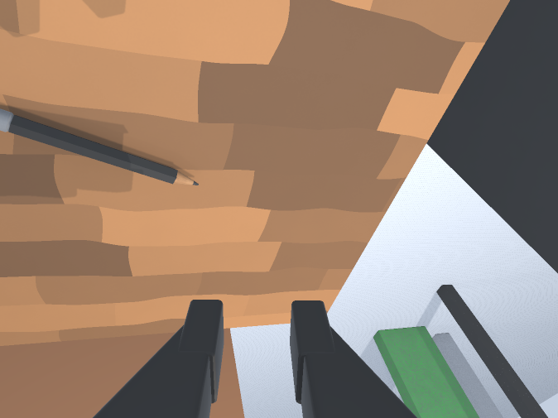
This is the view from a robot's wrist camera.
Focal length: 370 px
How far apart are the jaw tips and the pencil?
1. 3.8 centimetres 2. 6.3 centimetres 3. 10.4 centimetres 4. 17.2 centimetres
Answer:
3
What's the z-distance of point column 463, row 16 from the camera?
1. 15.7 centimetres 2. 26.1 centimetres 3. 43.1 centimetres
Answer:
1
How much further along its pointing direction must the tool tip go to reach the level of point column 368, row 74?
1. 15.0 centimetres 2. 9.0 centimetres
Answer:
2
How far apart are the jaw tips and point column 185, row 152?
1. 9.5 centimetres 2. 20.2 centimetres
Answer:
1
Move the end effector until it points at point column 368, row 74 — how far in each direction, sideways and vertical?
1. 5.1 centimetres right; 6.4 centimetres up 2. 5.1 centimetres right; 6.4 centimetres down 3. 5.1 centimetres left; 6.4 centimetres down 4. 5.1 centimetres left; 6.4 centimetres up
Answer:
1
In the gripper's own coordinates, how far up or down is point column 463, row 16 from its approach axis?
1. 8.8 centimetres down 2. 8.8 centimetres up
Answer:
2
